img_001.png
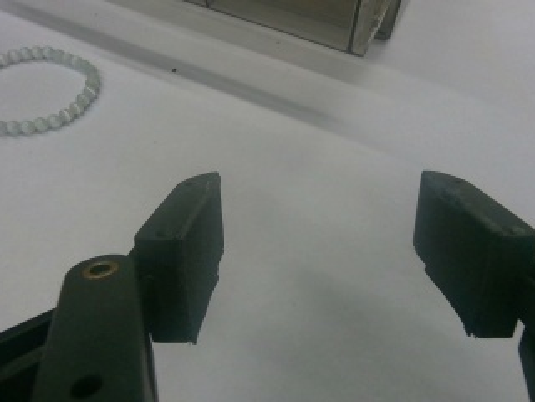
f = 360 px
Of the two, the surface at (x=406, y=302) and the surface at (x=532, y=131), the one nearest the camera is the surface at (x=406, y=302).
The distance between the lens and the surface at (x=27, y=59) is 20.3 centimeters.
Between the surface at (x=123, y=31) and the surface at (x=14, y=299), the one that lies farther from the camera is the surface at (x=123, y=31).
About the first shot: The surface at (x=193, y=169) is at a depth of 16.5 centimeters.
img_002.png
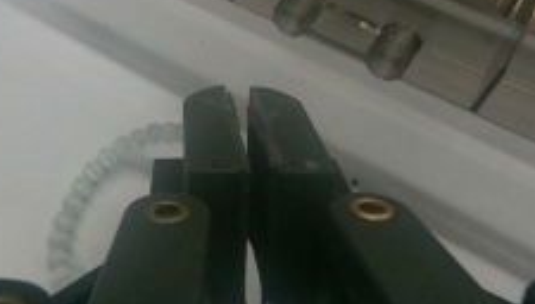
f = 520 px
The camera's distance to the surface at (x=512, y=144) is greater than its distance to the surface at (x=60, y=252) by 3.6 centimeters.
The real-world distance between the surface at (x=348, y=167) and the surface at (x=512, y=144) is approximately 5.5 centimeters.
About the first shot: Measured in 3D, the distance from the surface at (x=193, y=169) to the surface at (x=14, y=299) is 8.0 centimeters.
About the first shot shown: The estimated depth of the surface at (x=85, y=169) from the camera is 16.4 centimeters.
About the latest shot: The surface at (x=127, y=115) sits 16.3 centimeters from the camera.
